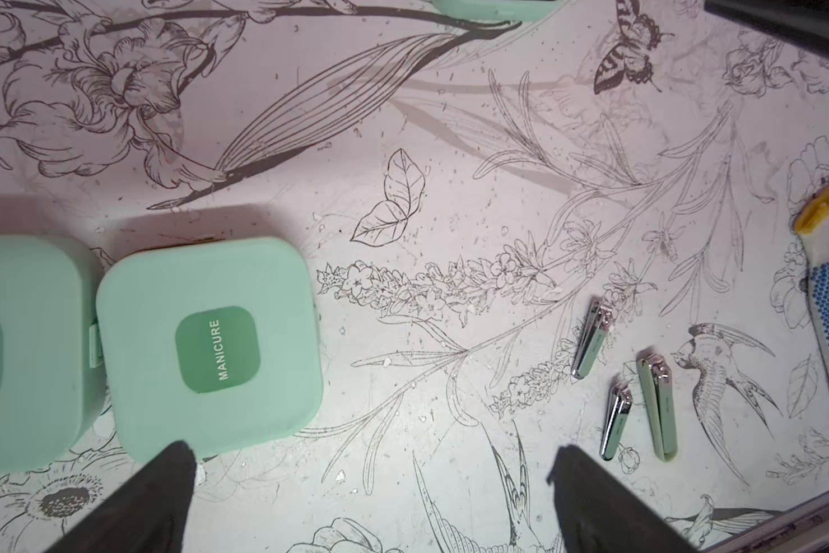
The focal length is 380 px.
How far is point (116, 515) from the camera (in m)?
0.070
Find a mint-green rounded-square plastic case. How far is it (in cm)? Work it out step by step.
Position in the image: (206, 311)
Edges: (197, 244), (225, 451)
Size in the image = sqrt((225 - 197)^2 + (451 - 244)^2) = 209 px
Real size: about 10.5 cm
Depth = focal length * real size / size in the image = 380 * 10.5 / 209 = 19.1 cm
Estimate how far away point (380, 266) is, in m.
0.250
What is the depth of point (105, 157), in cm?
20.9
